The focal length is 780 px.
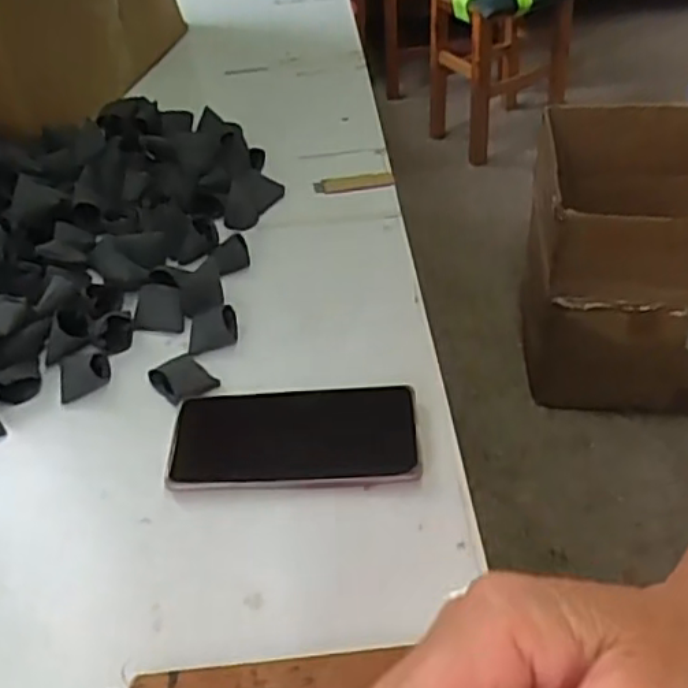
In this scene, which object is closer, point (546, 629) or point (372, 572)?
point (546, 629)

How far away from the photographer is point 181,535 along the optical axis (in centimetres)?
47.9

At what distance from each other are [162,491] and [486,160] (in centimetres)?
183.7

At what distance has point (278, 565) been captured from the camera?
45.7 cm

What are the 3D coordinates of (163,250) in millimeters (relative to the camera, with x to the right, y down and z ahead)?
(-154, -80, 657)

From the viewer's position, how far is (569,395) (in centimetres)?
147.1

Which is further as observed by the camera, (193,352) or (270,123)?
(270,123)

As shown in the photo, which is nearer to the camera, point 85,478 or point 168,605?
point 168,605

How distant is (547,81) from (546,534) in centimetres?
157.4

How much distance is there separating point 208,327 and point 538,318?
936mm

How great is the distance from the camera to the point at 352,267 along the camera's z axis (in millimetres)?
668

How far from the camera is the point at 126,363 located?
23.32 inches

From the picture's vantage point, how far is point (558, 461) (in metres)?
1.44

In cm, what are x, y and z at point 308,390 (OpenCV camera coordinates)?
(-2.5, 3.2, 54.5)

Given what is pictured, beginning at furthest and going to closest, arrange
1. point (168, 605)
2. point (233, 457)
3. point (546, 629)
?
point (233, 457) → point (168, 605) → point (546, 629)

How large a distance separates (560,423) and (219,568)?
1126 millimetres

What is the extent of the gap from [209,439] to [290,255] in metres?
0.21

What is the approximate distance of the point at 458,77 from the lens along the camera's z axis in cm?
215.5

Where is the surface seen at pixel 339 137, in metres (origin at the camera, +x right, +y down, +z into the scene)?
(-0.005, -0.270, 1.004)

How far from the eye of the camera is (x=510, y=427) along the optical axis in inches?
60.53

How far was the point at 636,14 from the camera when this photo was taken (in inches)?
99.81

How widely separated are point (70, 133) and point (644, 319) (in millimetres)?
992

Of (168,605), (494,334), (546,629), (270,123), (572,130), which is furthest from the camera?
(494,334)
